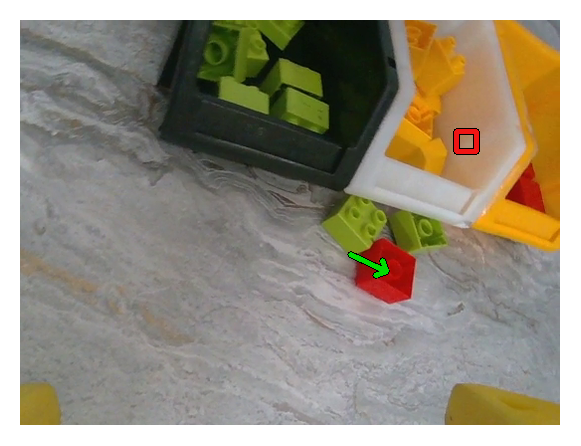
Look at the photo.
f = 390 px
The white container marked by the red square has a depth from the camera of 30 centimeters.
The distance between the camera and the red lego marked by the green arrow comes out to 25 centimeters.
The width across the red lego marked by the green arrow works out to 4 centimeters.
